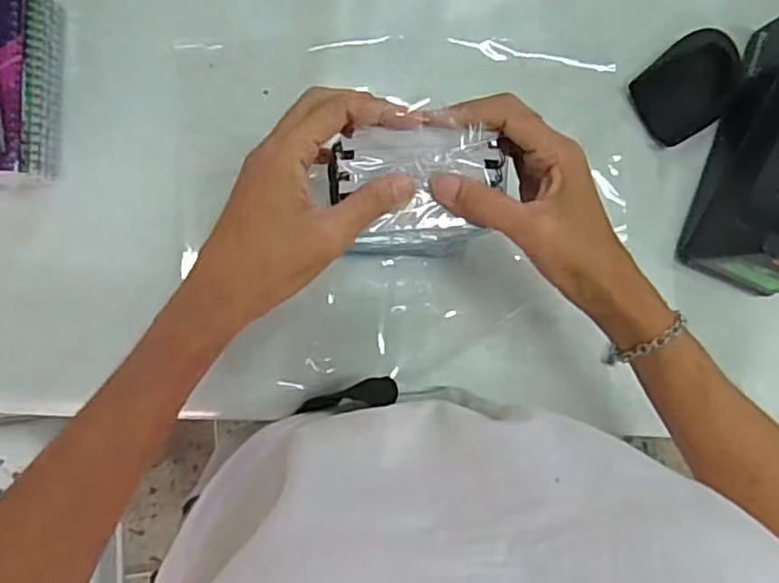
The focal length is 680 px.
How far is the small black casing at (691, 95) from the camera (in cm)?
52.0
